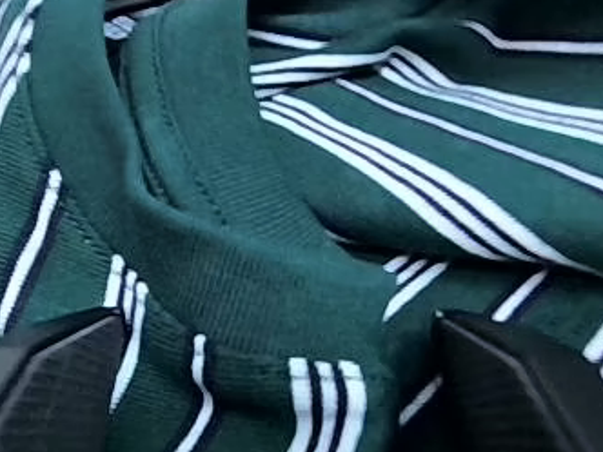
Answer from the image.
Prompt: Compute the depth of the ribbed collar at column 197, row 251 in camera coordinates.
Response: About 0.094 metres from the camera.

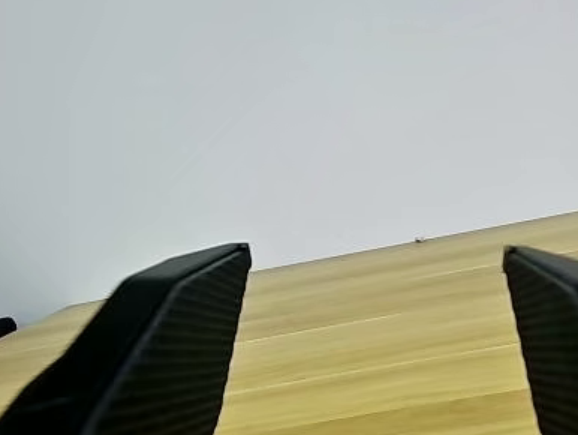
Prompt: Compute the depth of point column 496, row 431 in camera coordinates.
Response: About 0.261 metres from the camera.

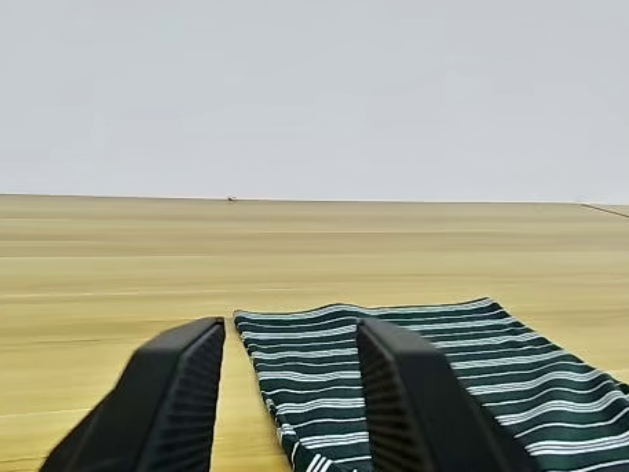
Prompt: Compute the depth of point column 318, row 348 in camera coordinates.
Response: About 0.352 metres from the camera.

